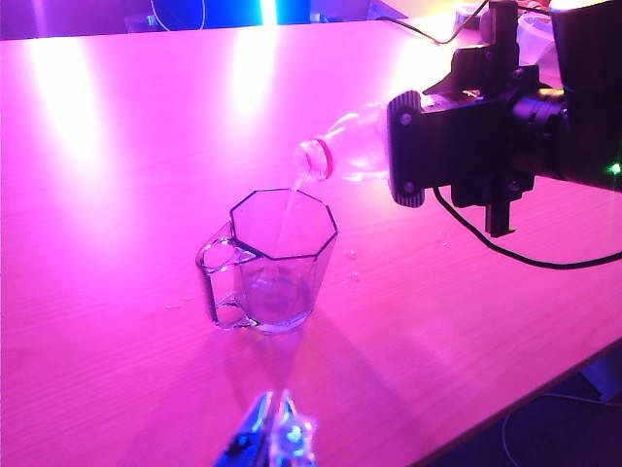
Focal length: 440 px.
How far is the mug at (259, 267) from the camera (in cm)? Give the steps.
Real size ≈ 12.3 cm
Opposite edges: (240, 326), (285, 189)
Apparent size = √((285 - 240)² + (326 - 189)²) = 144 px
Distance = focal length × real size / apparent size = 440 × 12.3 / 144 = 37.6 cm
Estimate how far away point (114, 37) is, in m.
0.771
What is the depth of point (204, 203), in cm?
48.8
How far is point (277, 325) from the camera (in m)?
0.371
